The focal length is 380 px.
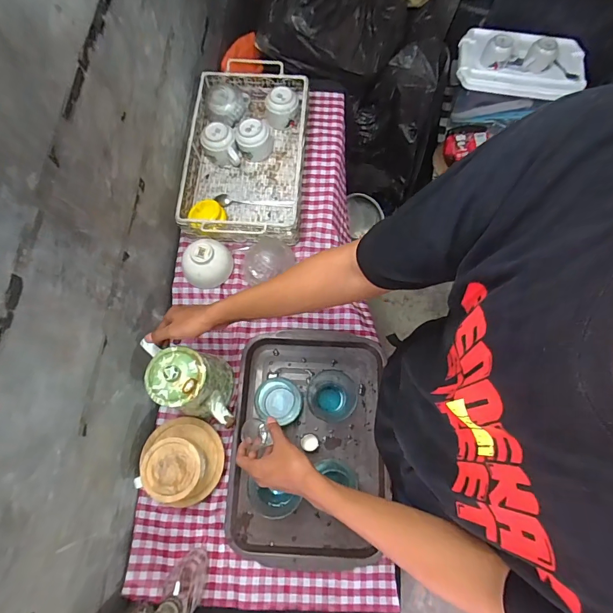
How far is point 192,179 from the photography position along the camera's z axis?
0.874 m

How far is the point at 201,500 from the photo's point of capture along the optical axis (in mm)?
702

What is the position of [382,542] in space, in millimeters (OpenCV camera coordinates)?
(85, 265, 422)

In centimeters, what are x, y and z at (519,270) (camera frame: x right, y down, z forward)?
(14.7, -2.5, 25.8)

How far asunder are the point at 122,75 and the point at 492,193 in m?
0.613

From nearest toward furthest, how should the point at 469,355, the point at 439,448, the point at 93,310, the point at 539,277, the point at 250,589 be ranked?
1. the point at 539,277
2. the point at 469,355
3. the point at 439,448
4. the point at 93,310
5. the point at 250,589

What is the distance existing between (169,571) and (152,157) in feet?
2.524

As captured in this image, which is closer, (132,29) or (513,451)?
(513,451)

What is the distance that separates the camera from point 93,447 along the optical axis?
0.577 metres

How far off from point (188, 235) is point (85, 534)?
0.578m

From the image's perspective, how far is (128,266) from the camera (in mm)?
649

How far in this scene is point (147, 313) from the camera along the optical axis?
28.72 inches

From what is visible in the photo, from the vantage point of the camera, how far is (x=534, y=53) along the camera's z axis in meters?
1.187

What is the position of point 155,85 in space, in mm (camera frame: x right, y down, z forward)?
(-288, -420, 715)

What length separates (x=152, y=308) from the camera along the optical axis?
2.465 feet

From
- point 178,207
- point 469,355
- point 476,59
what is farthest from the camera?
point 476,59

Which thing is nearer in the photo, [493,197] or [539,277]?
[539,277]

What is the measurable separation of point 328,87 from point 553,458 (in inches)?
40.47

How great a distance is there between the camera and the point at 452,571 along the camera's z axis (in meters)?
0.378

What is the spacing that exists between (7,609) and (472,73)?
5.358ft

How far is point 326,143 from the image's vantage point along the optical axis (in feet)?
3.116

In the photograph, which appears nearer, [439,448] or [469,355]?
[469,355]

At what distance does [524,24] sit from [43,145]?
5.004 ft
